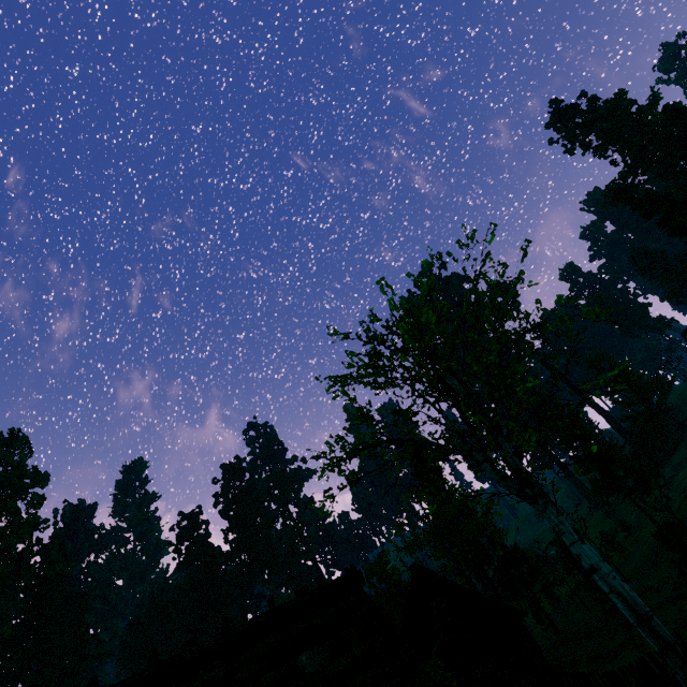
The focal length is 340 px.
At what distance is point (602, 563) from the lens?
10148mm

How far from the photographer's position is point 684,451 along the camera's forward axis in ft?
151

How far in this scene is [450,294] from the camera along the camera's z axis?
257ft

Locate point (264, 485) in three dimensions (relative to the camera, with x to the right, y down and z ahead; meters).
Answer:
(-16.81, 30.30, 73.19)

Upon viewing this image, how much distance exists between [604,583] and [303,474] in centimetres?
7523

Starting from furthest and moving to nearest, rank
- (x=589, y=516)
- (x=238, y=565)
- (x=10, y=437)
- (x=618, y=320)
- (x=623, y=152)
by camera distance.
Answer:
1. (x=618, y=320)
2. (x=238, y=565)
3. (x=589, y=516)
4. (x=10, y=437)
5. (x=623, y=152)

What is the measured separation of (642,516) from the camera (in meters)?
46.6

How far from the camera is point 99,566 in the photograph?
256 feet

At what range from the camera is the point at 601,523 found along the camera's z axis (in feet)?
185

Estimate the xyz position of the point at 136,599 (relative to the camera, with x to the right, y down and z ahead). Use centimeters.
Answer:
(-4463, 5529, 7419)

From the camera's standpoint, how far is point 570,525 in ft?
35.8

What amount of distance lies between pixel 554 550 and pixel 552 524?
63.1 m

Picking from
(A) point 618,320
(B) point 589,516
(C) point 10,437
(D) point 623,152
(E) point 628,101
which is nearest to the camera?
(E) point 628,101

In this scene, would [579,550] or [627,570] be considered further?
[627,570]

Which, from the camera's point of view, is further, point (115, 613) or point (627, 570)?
point (115, 613)

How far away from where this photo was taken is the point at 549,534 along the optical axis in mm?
65500

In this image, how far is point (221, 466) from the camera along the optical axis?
73250 millimetres

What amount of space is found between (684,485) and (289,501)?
225 ft

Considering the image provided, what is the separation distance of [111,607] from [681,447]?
4390 inches

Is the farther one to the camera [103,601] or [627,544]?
[103,601]

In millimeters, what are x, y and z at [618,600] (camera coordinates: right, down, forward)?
(7746, 7233, 9664)

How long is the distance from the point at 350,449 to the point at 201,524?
6479 cm

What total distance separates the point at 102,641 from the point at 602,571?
7096 cm
